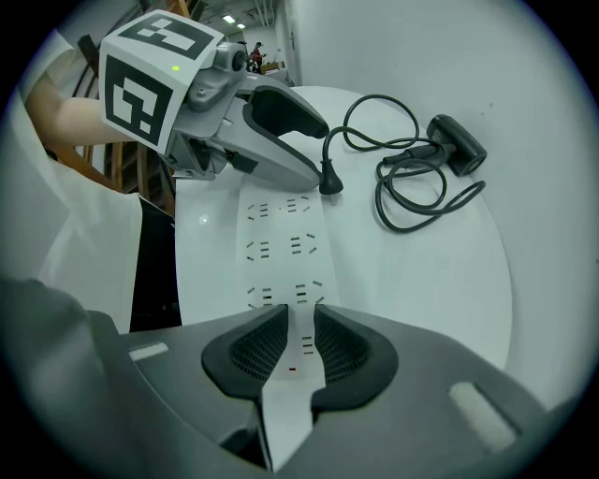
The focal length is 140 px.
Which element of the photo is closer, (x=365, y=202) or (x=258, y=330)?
(x=258, y=330)

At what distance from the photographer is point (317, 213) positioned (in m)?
0.13

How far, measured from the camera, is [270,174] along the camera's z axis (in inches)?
4.34

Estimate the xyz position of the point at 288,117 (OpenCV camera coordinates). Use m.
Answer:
(-0.015, -0.137, 0.133)

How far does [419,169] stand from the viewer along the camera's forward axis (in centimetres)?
17.0

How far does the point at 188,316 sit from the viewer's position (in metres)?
0.13

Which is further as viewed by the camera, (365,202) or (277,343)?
(365,202)

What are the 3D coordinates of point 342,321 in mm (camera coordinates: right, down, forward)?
(25, 51, 77)

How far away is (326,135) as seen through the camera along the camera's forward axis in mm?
149

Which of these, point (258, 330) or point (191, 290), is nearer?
point (258, 330)

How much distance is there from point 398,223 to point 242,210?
0.18 metres

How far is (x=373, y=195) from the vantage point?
16.6 cm

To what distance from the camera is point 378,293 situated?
128 millimetres

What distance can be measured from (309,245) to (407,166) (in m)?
0.20

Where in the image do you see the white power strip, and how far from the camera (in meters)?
(280, 252), 0.123 meters

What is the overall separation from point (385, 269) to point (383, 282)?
13 millimetres

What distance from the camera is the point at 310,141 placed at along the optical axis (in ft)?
0.70
